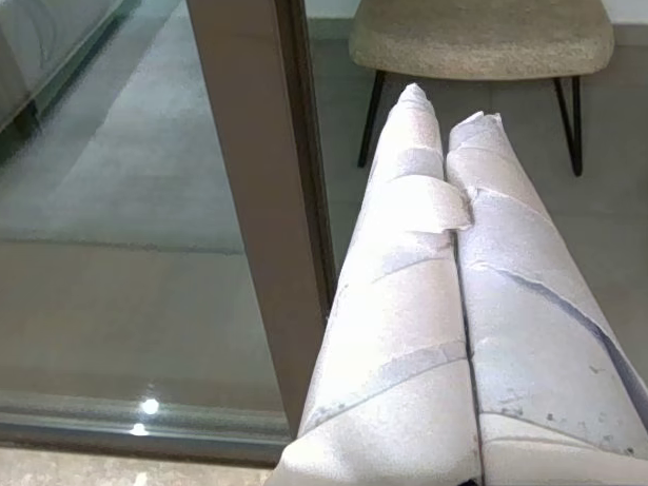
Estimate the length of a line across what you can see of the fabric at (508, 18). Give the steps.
True span ≈ 63.3 cm
Opposite edges: (355, 17), (608, 19)
Span in pixels = √((608 − 355)² + (19 − 17)²) = 253 px
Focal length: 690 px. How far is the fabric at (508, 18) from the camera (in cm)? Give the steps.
Distance from the camera = focal length × true span / span in pixels = 690 × 63.3 / 253 = 172.6 cm
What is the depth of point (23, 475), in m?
1.247
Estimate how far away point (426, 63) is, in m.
1.690
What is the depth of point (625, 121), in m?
2.064
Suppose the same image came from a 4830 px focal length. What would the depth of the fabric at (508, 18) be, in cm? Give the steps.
Distance from the camera = focal length × true span / span in pixels = 4830 × 63.3 / 253 = 1208.5 cm
